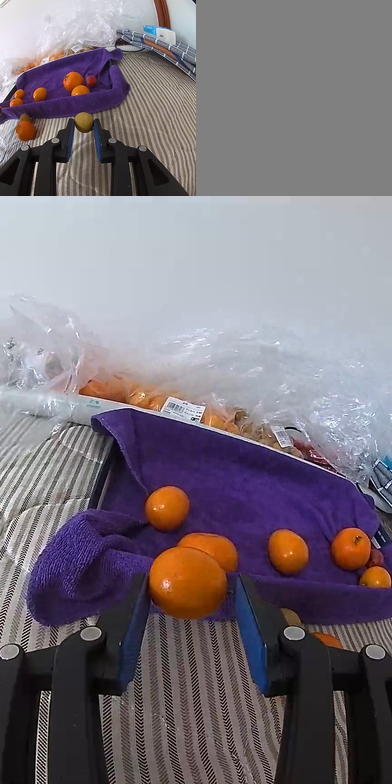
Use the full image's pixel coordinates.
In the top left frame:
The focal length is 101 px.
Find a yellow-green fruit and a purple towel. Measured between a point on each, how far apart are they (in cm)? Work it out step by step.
Yellow-green fruit: pixel (84, 125), depth ≈ 11.2 cm
Purple towel: pixel (52, 76), depth ≈ 31.1 cm
Offset in the image plane ≈ 13.9 cm
Depth offset = 31.1 - 11.2 = 19.9 cm
Total distance = √(offset in the image plane² + depth offset²) = √(13.9² + 19.9²) = 24.3 cm
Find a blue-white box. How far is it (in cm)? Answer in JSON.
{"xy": [158, 32], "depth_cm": 21.3}
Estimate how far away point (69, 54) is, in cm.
36.9
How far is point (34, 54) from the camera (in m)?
0.46
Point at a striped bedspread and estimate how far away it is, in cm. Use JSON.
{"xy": [155, 107], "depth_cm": 13.6}
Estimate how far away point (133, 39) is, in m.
0.26
